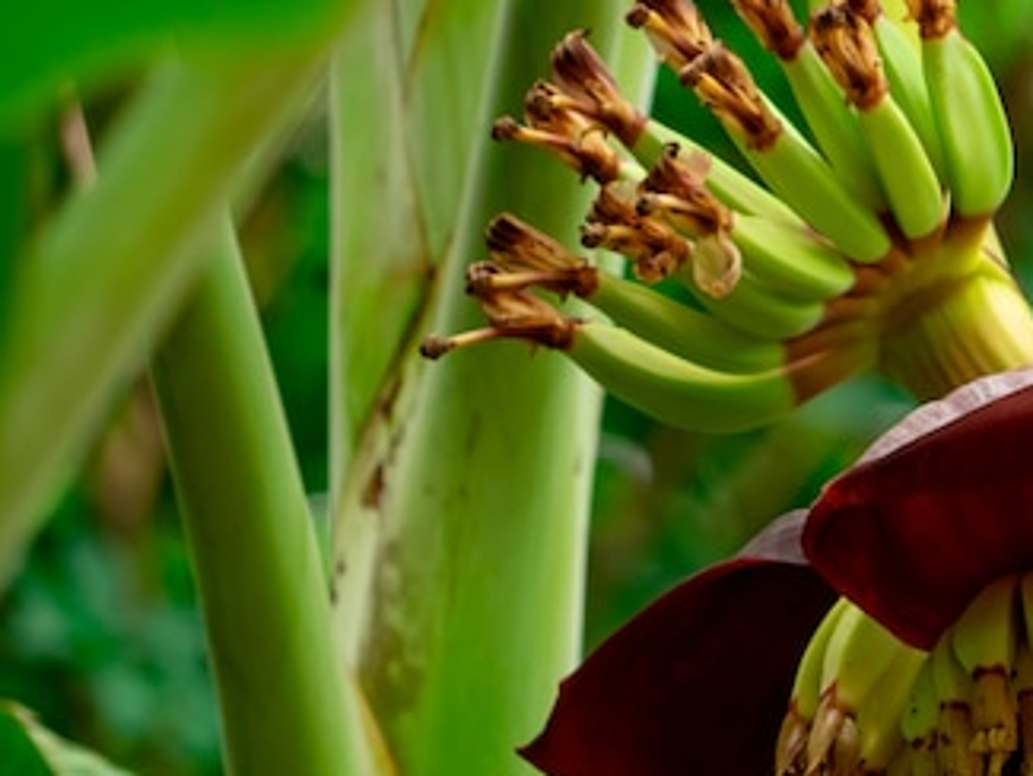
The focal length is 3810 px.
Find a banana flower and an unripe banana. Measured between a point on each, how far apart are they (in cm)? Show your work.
Banana flower: at (1009, 634), depth ≈ 107.5 cm
Unripe banana: at (678, 383), depth ≈ 113.8 cm
Gap across the image ≈ 12.2 cm
Depth gap = 113.8 − 107.5 = 6.3 cm
Distance = √(gap across the image² + depth gap²) = √(12.2² + 6.3²) = 13.7 cm
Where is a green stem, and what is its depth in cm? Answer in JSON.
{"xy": [510, 485], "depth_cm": 123.5}
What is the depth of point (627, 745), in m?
1.146
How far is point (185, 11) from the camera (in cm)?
63.8
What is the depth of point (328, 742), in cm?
114.8
